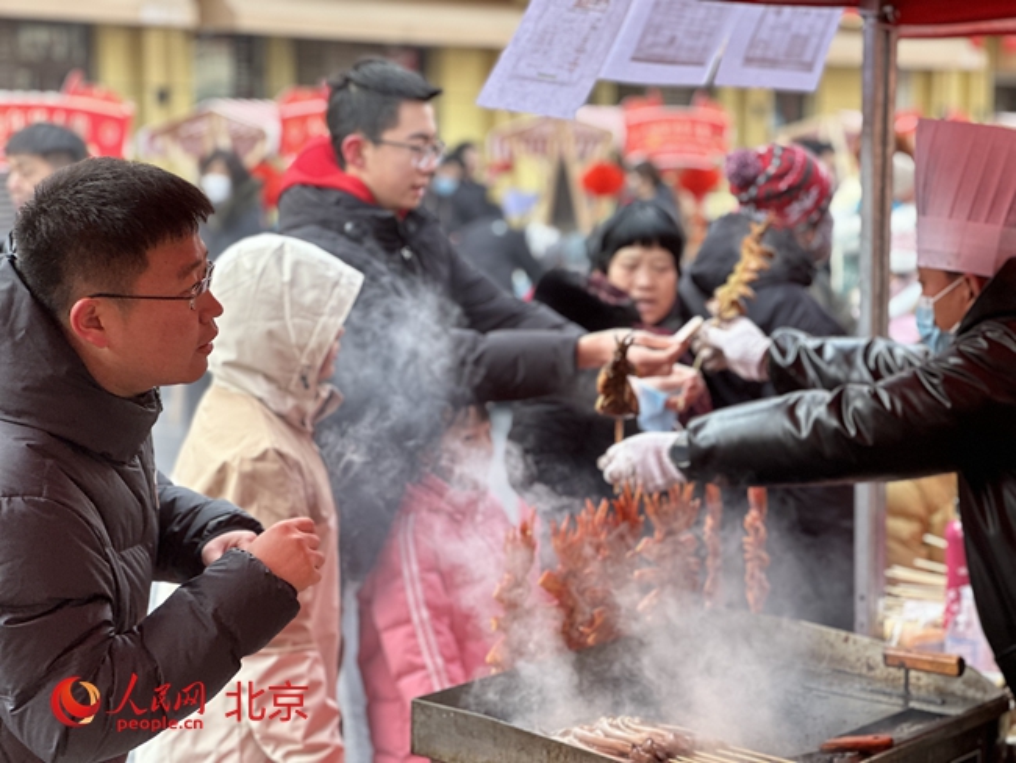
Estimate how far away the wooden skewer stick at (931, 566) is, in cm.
399.7
